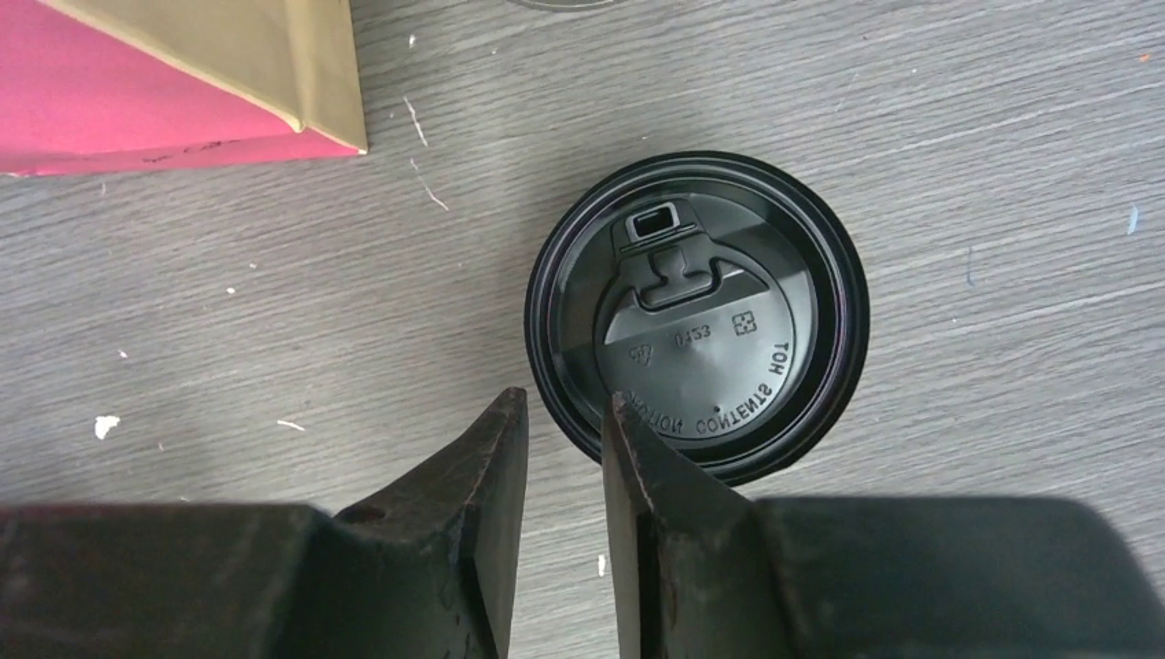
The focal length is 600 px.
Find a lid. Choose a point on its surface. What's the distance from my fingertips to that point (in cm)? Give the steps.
Where the fingertips would meet: pixel (563, 408), depth: about 14.9 cm
Lid: pixel (697, 301), depth: about 16.5 cm
Ahead = object depth - fingertip depth = 16.5 - 14.9 = 1.6 cm
Right of the fingertips: about 3.7 cm
Down from the fingertips: about -2.8 cm
Total distance = sqrt(ahead^2 + right^2 + down^2) = sqrt(1.6^2 + 3.7^2 + (-2.8)^2) = 4.9 cm
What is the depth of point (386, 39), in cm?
19.0
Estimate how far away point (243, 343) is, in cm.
20.5
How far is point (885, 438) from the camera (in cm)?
21.8
